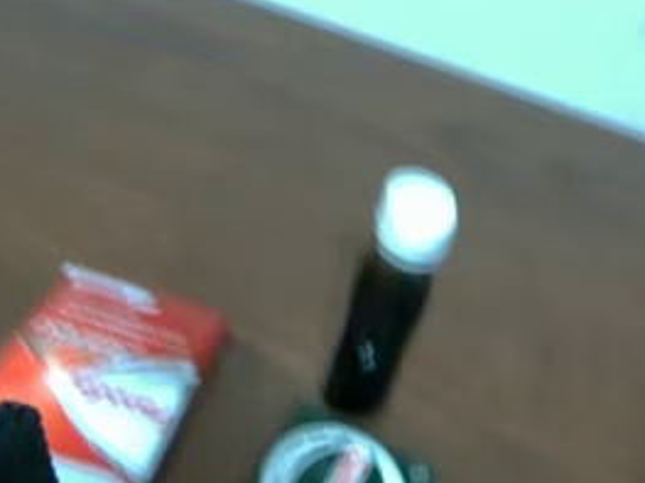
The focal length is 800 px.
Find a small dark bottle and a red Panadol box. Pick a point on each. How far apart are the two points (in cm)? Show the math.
Small dark bottle: pixel (415, 209), depth ≈ 30.7 cm
Red Panadol box: pixel (104, 359), depth ≈ 31.1 cm
Offset in the image plane ≈ 13.5 cm
Depth offset = 31.1 - 30.7 = 0.4 cm
Total distance = sqrt(offset in the image plane^2 + depth offset^2) = sqrt(13.5^2 + 0.4^2) = 13.5 cm
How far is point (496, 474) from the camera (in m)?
0.352
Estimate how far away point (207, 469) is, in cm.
31.7
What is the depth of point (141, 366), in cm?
31.3
